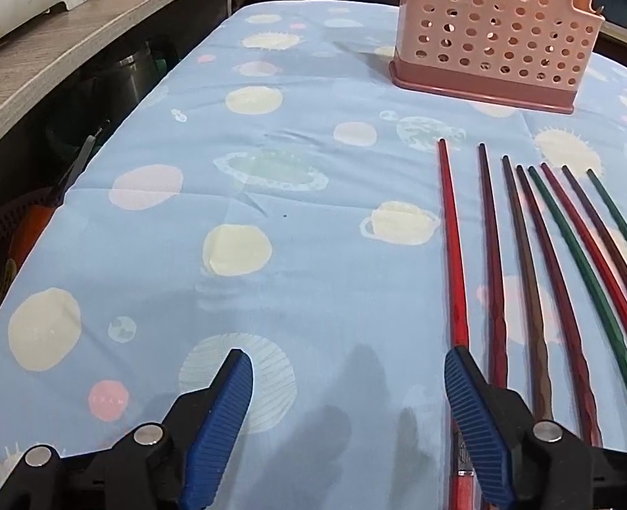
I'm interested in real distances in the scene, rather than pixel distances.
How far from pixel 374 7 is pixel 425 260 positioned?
1.549ft

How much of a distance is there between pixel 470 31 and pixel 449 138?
10.4 cm

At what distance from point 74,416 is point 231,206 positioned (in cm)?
13.7

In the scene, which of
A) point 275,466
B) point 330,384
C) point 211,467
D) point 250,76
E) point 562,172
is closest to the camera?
point 211,467

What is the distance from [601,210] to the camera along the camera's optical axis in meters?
0.23

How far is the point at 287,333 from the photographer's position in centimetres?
17.2

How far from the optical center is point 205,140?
26.4 centimetres

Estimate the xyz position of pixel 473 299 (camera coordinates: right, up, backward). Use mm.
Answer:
(77, -22, -184)

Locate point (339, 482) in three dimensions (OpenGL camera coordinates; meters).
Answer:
(0.008, -0.083, -0.131)

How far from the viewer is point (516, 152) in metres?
0.27

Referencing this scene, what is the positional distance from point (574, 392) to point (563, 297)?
0.172 ft

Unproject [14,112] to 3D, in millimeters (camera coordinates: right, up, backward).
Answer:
(-196, 89, -197)

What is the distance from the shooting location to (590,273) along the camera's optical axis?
0.19m

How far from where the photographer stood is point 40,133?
0.57 meters

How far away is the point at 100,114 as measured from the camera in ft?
1.75

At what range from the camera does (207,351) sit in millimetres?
166

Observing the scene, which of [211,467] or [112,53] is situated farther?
[112,53]

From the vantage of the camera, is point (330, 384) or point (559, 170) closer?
point (330, 384)

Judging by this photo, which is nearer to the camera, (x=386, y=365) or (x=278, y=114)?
(x=386, y=365)

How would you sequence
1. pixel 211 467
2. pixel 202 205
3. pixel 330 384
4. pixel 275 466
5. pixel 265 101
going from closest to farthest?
pixel 211 467 → pixel 275 466 → pixel 330 384 → pixel 202 205 → pixel 265 101

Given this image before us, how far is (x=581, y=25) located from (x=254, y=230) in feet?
1.05

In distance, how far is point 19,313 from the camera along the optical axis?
171 millimetres

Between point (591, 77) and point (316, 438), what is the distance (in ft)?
1.76
